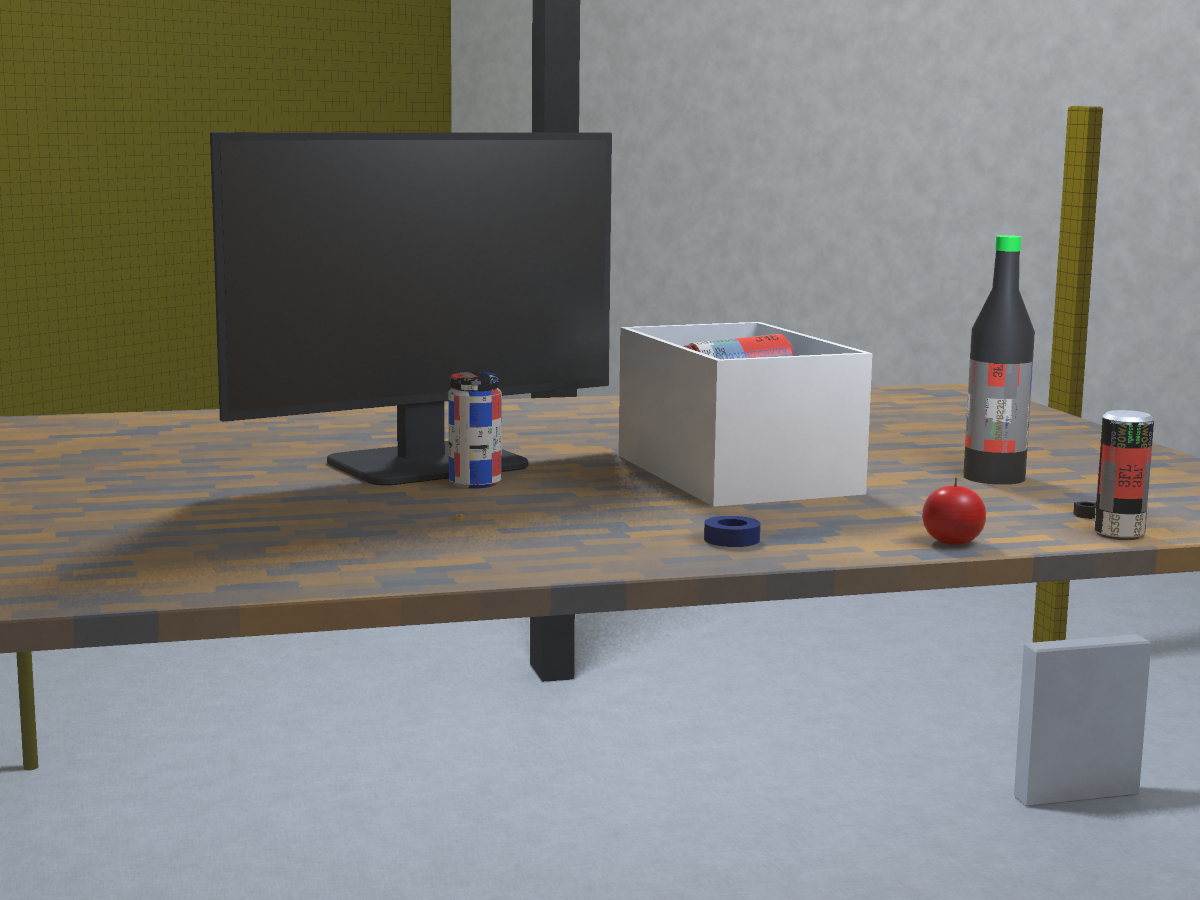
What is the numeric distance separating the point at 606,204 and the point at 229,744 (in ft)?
5.64

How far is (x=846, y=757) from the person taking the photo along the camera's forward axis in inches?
134.27

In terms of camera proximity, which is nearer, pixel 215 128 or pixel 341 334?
pixel 341 334

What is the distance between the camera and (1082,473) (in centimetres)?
213.8

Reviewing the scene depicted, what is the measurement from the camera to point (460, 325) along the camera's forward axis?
6.979 feet

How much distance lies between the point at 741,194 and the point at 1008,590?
6.502ft

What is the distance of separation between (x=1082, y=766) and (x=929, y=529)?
1.61m

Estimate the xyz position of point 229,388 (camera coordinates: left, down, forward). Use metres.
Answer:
(0.436, -0.072, 1.978)

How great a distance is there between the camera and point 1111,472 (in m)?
1.80

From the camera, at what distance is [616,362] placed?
6416 mm

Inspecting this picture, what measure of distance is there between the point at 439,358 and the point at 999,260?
701mm

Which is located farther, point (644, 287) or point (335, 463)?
point (644, 287)

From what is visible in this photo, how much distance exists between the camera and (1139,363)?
5.23 meters

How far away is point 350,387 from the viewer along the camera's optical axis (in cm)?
206.1

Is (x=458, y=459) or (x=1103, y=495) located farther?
(x=458, y=459)

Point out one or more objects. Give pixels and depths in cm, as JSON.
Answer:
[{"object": "nut", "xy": [1085, 509], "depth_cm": 190.2}]

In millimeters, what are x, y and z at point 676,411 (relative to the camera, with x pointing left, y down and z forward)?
(-92, -46, 2023)

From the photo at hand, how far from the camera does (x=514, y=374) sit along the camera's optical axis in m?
2.18
